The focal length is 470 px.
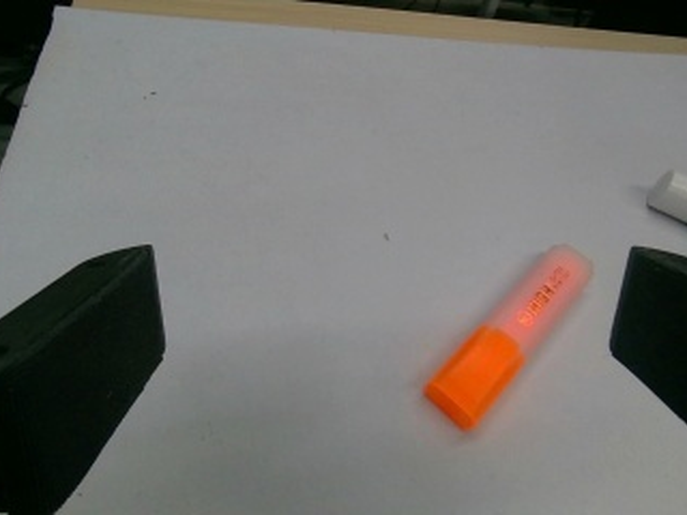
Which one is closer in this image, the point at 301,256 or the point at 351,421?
the point at 351,421

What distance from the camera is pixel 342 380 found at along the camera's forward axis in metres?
0.188

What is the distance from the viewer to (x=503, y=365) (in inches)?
7.48

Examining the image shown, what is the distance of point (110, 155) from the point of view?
0.246m

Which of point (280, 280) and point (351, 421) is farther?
point (280, 280)

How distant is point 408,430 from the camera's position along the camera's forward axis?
0.589ft

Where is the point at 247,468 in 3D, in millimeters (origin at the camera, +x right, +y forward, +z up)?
(-33, 162, -73)

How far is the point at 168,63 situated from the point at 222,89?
44 mm

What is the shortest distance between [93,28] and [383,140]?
0.213 metres

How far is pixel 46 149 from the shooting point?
0.791 ft

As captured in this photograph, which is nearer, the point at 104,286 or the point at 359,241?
the point at 104,286

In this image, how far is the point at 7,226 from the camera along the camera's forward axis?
0.681ft

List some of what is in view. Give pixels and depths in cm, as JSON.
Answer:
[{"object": "orange highlighter", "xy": [509, 333], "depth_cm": 20.1}]

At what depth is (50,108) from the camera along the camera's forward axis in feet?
0.857

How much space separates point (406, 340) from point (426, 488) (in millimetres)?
60

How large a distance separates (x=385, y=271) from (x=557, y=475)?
11.1 centimetres

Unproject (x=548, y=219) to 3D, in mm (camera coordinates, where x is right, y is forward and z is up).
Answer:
(122, 273, 22)

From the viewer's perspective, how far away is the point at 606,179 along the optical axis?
12.19 inches
